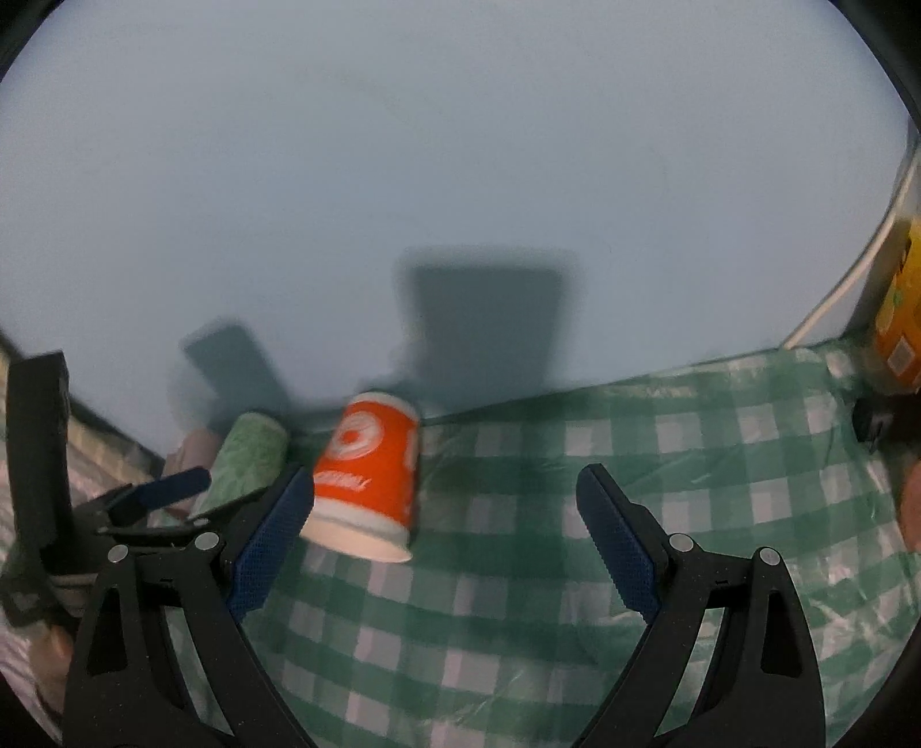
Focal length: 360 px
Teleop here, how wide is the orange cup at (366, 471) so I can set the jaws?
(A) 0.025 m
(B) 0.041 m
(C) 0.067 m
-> C
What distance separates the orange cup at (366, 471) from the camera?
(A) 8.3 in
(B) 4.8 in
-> A
